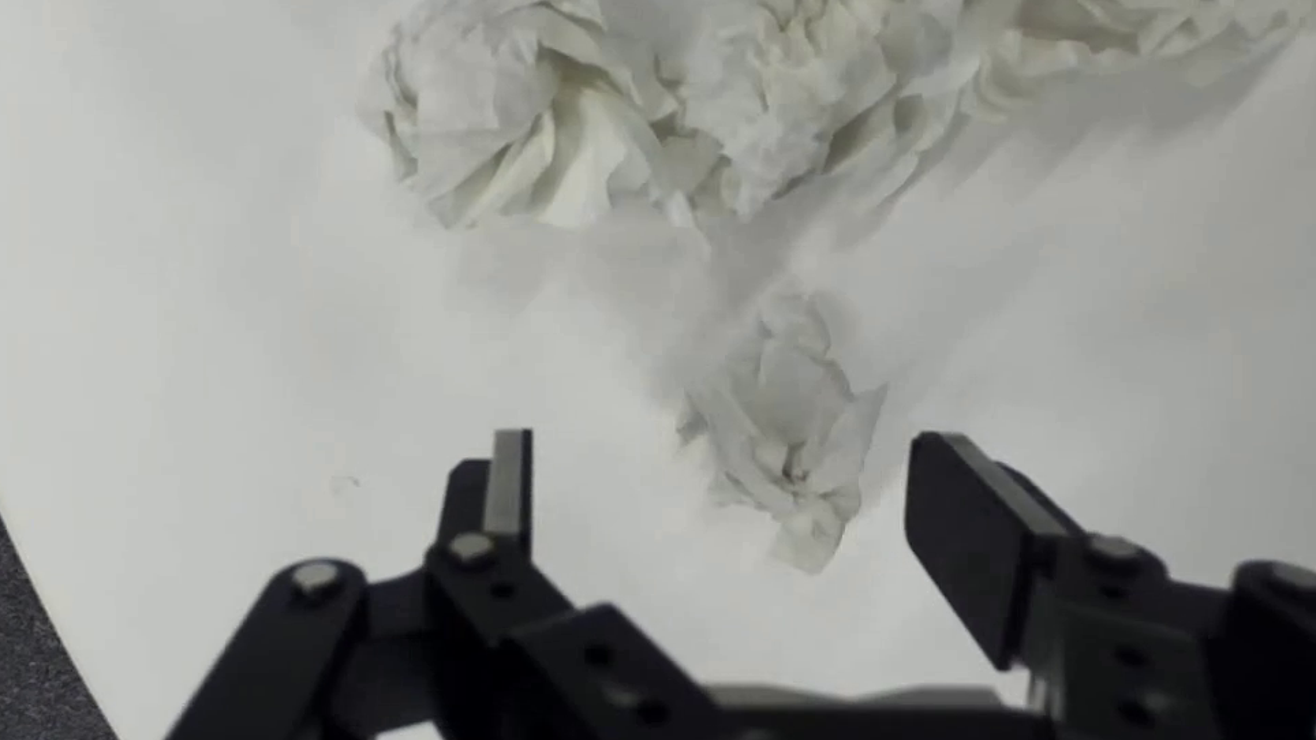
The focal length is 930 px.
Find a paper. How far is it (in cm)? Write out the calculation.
Pixel: (513, 101)
Edges: (362, 97), (670, 97)
Span in pixels = 670 - 362 = 308 px
Physical span ≈ 5.5 cm
Depth = focal length × physical span / span in pixels = 930 × 5.5 / 308 = 16.6 cm
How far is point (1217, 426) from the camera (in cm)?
23.7
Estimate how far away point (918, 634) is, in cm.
26.5
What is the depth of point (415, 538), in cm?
23.6
